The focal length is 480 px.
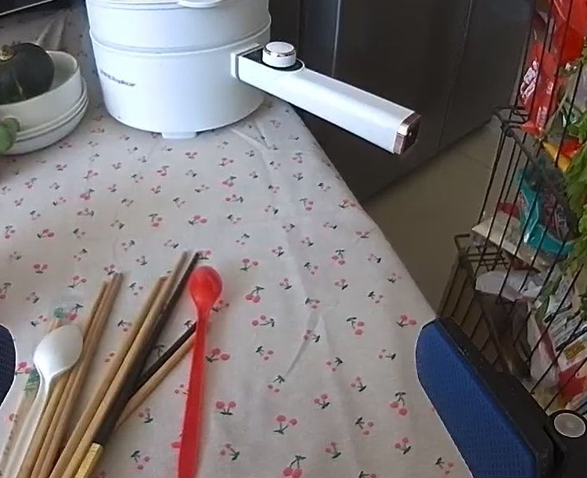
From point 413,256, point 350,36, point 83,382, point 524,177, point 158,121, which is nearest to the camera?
point 83,382

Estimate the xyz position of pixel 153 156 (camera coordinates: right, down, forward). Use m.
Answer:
(-0.159, -0.093, 0.526)

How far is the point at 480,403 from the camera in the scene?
3.34 inches

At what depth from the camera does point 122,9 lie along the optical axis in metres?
0.428

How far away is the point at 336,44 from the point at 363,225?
0.954 ft

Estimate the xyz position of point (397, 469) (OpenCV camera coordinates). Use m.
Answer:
(0.073, 0.152, 0.290)

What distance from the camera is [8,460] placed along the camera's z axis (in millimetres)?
263

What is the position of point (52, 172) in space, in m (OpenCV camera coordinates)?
(-0.271, -0.072, 0.491)

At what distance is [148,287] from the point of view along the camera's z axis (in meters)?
0.394

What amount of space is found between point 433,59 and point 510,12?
369mm

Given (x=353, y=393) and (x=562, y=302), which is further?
(x=562, y=302)

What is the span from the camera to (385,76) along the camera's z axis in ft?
2.439

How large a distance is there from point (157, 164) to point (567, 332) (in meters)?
0.455

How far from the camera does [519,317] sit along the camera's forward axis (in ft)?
1.561

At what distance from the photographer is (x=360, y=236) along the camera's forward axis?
456 mm

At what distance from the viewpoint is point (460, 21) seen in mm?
829

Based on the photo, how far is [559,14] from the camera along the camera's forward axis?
13.46 inches

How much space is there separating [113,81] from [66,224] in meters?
0.184

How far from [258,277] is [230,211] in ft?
0.291

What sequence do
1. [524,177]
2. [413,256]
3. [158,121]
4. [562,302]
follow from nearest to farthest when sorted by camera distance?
1. [562,302]
2. [524,177]
3. [158,121]
4. [413,256]

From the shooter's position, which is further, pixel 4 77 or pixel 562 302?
pixel 4 77

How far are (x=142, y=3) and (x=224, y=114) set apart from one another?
0.169 metres

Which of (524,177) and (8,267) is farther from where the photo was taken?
(524,177)
